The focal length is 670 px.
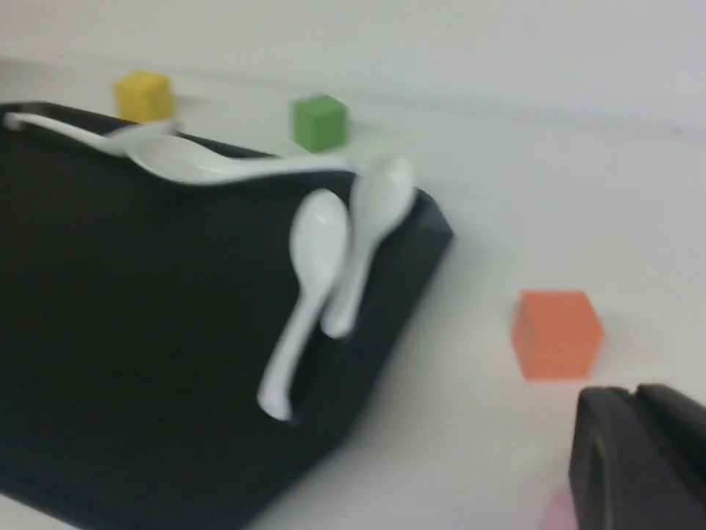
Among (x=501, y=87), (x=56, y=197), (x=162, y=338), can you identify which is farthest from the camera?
(x=501, y=87)

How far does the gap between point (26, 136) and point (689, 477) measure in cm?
55.2

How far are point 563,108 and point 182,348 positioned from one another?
0.405m

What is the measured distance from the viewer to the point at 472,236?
1.475 feet

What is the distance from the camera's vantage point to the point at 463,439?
317 mm

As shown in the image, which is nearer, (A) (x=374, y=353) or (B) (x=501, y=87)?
(A) (x=374, y=353)

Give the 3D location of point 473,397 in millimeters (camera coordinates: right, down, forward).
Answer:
(61, 67, 338)

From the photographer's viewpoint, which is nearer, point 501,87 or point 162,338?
point 162,338

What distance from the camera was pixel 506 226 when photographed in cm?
46.1

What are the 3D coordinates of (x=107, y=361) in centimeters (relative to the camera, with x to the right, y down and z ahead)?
(-12.9, 5.1, 35.0)

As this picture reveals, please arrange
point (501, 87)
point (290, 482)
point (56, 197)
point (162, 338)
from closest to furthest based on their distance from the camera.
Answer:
point (290, 482) → point (162, 338) → point (56, 197) → point (501, 87)

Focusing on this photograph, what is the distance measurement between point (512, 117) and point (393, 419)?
359 millimetres

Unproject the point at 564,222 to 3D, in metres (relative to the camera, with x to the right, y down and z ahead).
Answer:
(0.146, -0.029, 0.465)

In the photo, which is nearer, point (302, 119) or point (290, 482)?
point (290, 482)

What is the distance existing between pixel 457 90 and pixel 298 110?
15.8 cm

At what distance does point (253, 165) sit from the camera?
0.473 metres

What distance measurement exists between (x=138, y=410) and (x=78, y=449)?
0.032 m

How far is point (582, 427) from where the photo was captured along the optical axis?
114 millimetres

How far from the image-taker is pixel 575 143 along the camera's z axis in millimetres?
557

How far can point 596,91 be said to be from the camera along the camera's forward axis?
1.887 feet

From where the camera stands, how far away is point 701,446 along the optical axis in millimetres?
99

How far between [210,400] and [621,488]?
264 mm

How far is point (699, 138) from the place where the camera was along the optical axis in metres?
0.565
